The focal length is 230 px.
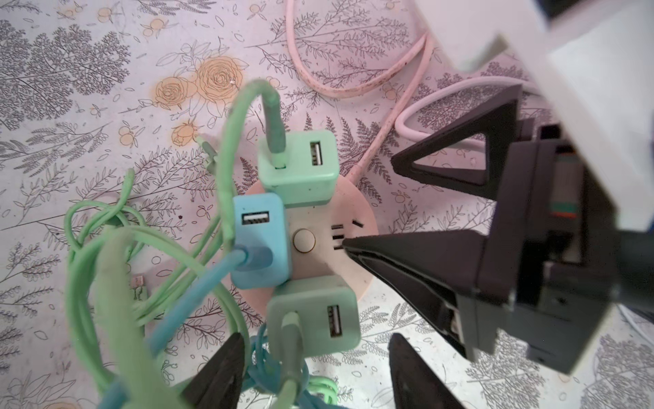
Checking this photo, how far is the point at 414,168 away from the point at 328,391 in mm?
149

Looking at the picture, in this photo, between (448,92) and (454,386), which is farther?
(448,92)

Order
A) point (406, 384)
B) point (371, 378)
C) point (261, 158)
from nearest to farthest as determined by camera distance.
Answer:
point (406, 384) → point (261, 158) → point (371, 378)

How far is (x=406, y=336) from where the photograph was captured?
0.17 metres

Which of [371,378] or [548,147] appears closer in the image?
[548,147]

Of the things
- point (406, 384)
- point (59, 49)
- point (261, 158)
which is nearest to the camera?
point (406, 384)

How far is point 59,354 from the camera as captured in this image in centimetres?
15.4

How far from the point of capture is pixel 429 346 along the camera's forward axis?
168mm

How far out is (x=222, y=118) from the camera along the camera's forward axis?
0.19 m

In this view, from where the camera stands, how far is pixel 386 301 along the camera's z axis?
0.17 m

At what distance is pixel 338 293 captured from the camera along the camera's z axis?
105 millimetres

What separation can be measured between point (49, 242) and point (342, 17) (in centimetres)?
29.5

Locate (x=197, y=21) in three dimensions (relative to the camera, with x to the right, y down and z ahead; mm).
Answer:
(-109, -161, 207)

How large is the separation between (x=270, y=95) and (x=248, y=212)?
0.05 m

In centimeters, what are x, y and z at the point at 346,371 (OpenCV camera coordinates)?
(1.9, 10.5, 16.2)

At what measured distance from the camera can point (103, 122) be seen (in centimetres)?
18.5

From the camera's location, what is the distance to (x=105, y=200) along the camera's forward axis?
173mm

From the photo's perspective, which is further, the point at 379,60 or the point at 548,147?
the point at 379,60

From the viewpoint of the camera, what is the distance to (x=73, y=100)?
0.611ft

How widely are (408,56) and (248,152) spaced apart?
16.5cm

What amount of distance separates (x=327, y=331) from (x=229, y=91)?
19.2cm

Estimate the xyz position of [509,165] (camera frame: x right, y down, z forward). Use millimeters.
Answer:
(74, -17, 88)

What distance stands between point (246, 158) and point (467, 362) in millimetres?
221
